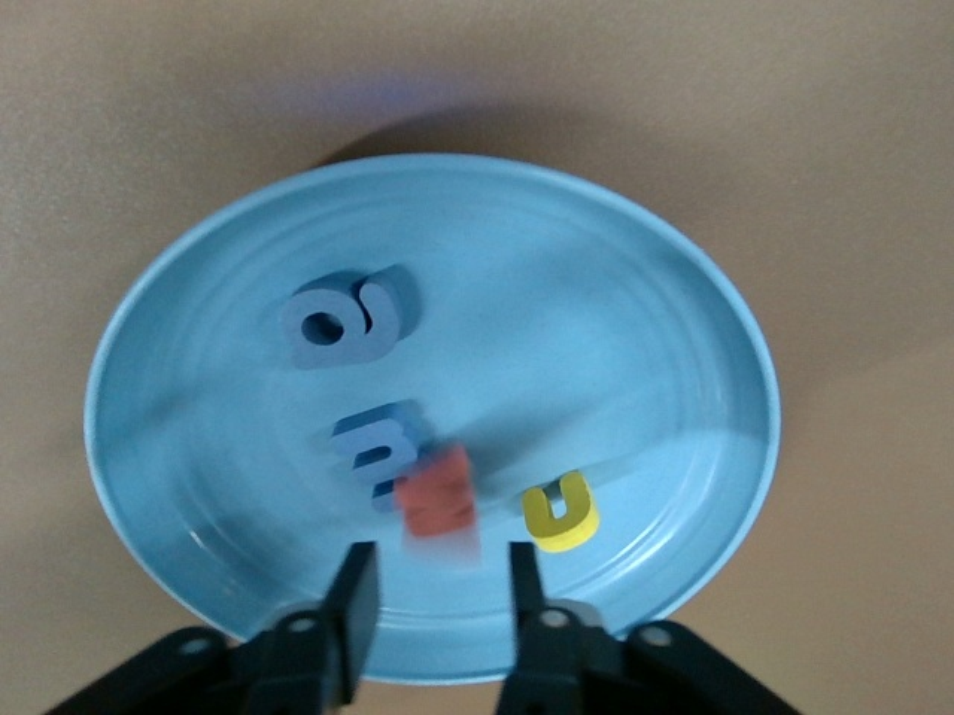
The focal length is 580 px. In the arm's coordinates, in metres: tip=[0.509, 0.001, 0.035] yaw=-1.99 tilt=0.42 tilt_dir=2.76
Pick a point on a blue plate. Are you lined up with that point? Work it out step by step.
Blue plate: at (577, 341)
Spot straight below the gripper: (444, 504)
Offset right in the image: about 0.040 m
Offset up in the image: about 0.052 m
Image right, in the arm's axes = (cos(yaw), sin(yaw)) = (cos(-1.99), sin(-1.99)) = (-0.407, -0.913)
Image up, in the arm's axes = (-sin(yaw), cos(yaw)) = (0.913, -0.407)
Move = offset right * image right + offset up * image up = 0.040 * (-0.407, -0.913) + 0.052 * (0.913, -0.407) = (0.031, -0.058) m
New position = tip + move = (0.509, 0.001) + (0.031, -0.058) = (0.540, -0.057) m
Distance to move = sqrt(0.031^2 + (-0.058)^2) = 0.066 m
Lined up (within 0.02 m)? 0.066 >= 0.02, so no
